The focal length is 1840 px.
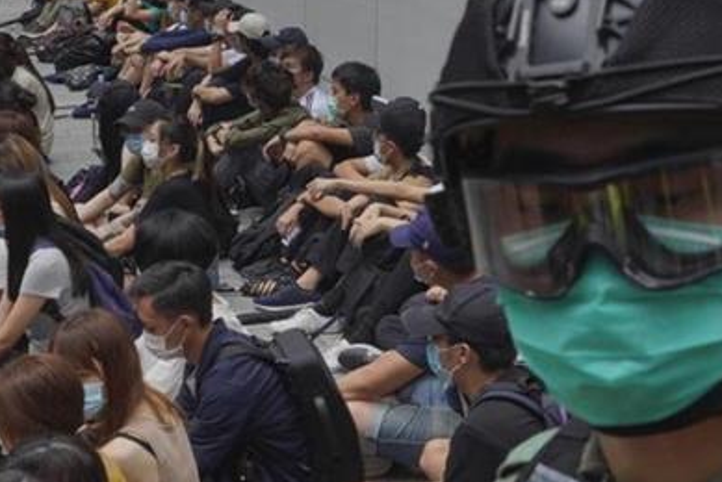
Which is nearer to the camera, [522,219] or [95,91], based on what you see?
[522,219]

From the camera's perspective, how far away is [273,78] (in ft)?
38.5

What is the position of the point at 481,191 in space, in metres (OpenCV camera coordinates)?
(0.11, -0.05, 1.75)

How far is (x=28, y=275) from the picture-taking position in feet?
25.9

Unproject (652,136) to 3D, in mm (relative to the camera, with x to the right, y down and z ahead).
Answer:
(257, -93, 1635)

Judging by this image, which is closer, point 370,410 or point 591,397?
point 591,397

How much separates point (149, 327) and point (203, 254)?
1.50m

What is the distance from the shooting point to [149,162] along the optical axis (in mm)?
10967

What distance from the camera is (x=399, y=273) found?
8615 millimetres

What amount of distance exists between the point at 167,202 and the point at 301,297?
96 cm

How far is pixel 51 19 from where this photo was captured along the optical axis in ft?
75.9

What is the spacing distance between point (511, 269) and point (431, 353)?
5.15 m

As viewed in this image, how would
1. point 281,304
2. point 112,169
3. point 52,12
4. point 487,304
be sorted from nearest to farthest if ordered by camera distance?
point 487,304
point 281,304
point 112,169
point 52,12

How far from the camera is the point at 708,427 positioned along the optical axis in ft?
5.66

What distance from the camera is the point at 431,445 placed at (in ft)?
22.1

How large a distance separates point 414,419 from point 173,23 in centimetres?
1142

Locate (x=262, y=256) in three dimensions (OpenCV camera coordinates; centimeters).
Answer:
(-58, 9, 1091)

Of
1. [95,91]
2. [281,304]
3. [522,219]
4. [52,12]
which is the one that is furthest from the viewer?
[52,12]

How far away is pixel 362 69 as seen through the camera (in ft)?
36.6

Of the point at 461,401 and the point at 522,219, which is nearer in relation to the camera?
the point at 522,219

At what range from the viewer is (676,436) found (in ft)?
5.69

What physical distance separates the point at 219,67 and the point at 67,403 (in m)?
9.66

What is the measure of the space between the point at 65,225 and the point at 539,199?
6607mm
